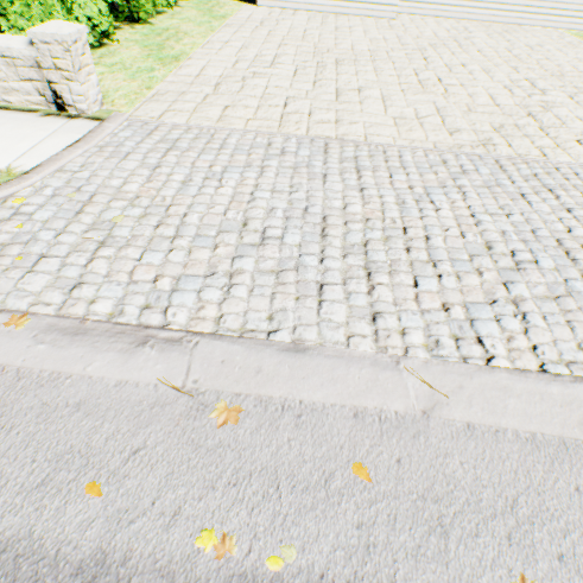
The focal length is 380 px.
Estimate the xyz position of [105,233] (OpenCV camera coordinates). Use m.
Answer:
(-1.53, -0.49, 3.10)

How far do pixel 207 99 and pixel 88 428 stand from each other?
4853mm

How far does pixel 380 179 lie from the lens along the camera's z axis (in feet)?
13.1

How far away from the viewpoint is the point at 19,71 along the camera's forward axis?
427cm

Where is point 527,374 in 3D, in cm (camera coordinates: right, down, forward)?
(149, 51, 243)

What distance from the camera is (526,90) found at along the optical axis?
21.9 feet

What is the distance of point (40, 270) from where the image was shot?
280 cm

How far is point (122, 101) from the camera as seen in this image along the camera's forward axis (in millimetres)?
5125

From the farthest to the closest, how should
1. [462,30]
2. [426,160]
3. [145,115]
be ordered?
[462,30]
[145,115]
[426,160]

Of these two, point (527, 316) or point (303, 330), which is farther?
point (527, 316)

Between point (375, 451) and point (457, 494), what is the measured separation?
423 millimetres

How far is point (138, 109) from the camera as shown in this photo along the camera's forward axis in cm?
496

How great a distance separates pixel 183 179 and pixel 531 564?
369 centimetres

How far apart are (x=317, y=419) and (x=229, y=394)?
1.69 ft

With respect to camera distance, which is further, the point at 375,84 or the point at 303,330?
the point at 375,84

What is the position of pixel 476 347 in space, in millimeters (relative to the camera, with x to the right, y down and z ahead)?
(1234, 360, 2552)

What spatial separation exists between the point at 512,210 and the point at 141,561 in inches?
156

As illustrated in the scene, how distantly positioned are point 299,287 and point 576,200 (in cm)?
334

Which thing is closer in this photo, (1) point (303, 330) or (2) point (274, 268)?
(1) point (303, 330)

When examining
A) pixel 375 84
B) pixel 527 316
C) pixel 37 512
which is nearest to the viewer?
pixel 37 512

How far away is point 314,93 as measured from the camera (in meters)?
5.84

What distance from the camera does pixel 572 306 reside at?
111 inches

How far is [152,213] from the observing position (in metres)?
3.31
